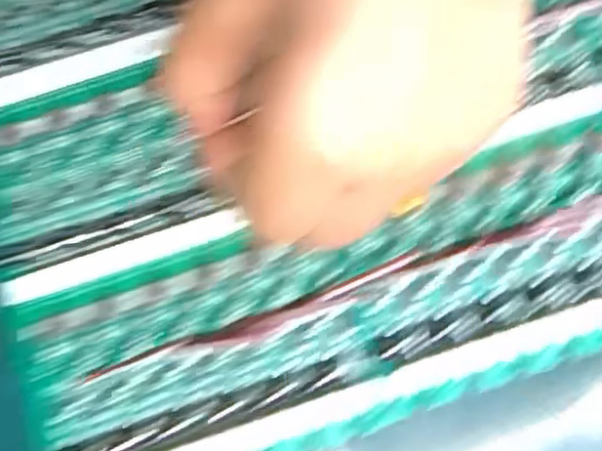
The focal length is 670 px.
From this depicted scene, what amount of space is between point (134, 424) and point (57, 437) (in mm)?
23

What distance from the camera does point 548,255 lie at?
0.212m

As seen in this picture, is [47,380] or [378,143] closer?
[378,143]

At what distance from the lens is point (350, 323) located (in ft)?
0.707

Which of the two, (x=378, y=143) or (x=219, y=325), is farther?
(x=219, y=325)

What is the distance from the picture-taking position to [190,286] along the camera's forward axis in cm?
22.1

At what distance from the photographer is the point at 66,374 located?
221 millimetres

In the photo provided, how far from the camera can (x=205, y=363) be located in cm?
22.0

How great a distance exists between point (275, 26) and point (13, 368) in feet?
0.454

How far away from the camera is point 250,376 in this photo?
21.8 centimetres

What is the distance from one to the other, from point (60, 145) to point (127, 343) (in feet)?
0.221

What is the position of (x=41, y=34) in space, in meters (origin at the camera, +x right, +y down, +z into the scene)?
(-0.087, -0.065, 0.224)

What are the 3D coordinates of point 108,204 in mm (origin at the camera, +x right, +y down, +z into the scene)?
(-61, -8, 221)

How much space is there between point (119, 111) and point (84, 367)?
8.1 centimetres

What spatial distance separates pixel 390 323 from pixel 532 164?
0.223 ft

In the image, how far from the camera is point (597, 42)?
8.31 inches

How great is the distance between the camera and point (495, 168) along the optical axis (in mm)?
212

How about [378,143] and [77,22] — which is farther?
[77,22]

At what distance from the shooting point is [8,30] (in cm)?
22.4

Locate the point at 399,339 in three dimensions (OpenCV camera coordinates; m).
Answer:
(0.032, 0.035, 0.215)
